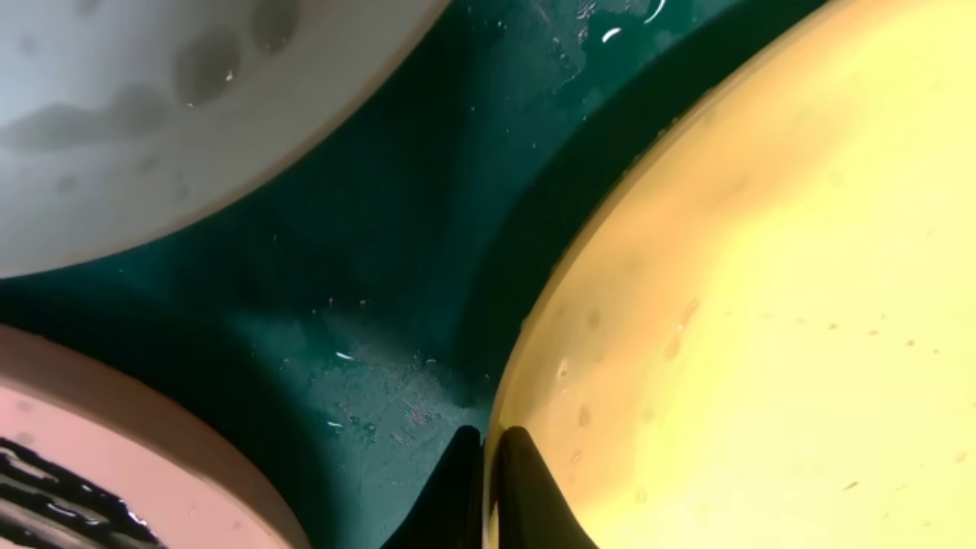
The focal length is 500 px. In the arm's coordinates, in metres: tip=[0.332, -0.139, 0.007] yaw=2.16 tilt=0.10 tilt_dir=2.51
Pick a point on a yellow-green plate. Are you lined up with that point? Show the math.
Yellow-green plate: at (763, 305)
Spot straight below the gripper: (480, 409)
Offset right in the picture: about 0.058 m
Offset up in the picture: about 0.024 m
Picture right, in the arm's axes = (cos(yaw), sin(yaw)) = (cos(2.16), sin(2.16)) = (-0.556, 0.831)
Picture up, in the arm's axes = (-sin(yaw), cos(yaw)) = (-0.831, -0.556)
Move = offset right * picture right + offset up * picture up = 0.058 * (-0.556, 0.831) + 0.024 * (-0.831, -0.556) = (-0.052, 0.035) m
Goal = tip + move = (0.332, -0.139) + (-0.052, 0.035) = (0.280, -0.104) m
Length of the move = sqrt((-0.052)^2 + 0.035^2) = 0.063 m
Lined up (within 0.02 m)? 0.063 >= 0.02, so no
